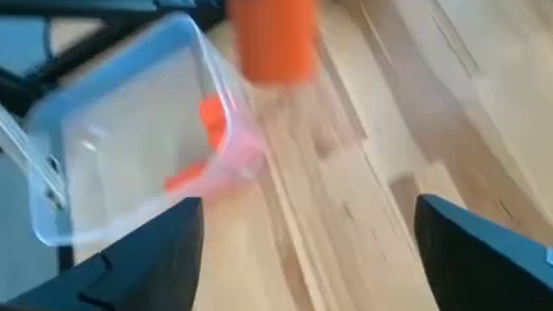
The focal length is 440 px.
(1) Which object lies further away from the lens, the spot at pixel (410, 212) or the spot at pixel (255, 36)?
Solution: the spot at pixel (410, 212)
(2) Is the separation between the spot at pixel (12, 208) and the camera under 4000 mm? True or false?
Solution: true
(3) What's the distance from my viewpoint to the spot at pixel (296, 28)?
Solution: 143 mm
(4) what is distance of the spot at pixel (467, 83) to the camera
Solution: 335 mm
(5) Could you estimate how far the spot at pixel (291, 144) is from the camera?
Solution: 382 mm
